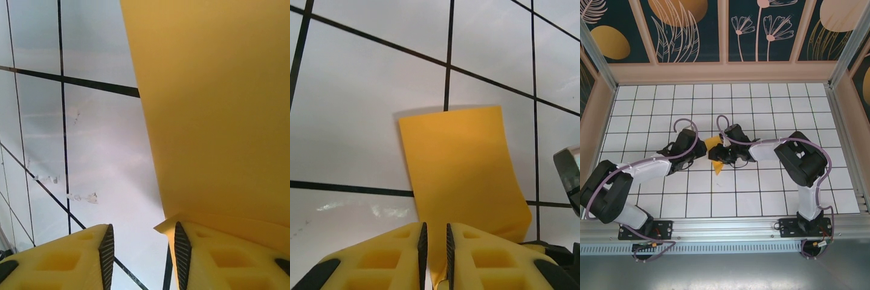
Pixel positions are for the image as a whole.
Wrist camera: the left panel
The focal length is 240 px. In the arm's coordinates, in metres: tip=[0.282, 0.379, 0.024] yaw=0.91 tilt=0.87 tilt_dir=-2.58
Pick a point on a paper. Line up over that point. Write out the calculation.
Paper: at (237, 108)
Where the gripper would land: (168, 223)
Error right in the image: about 0.028 m
Error up in the image: about 0.049 m
Image right, in the arm's axes = (cos(yaw), sin(yaw)) = (cos(0.91), sin(0.91)) = (0.614, 0.790)
Image up, in the arm's axes = (-sin(yaw), cos(yaw)) = (-0.790, 0.614)
Move = error right * image right + error up * image up = 0.028 * (0.614, 0.790) + 0.049 * (-0.790, 0.614) = (-0.022, 0.052) m
Goal = tip + move = (0.282, 0.379) + (-0.022, 0.052) = (0.260, 0.431) m
Distance to move = sqrt((-0.022)^2 + 0.052^2) = 0.056 m
Lined up to begin with (within 0.02 m)? 0.056 >= 0.02, so no
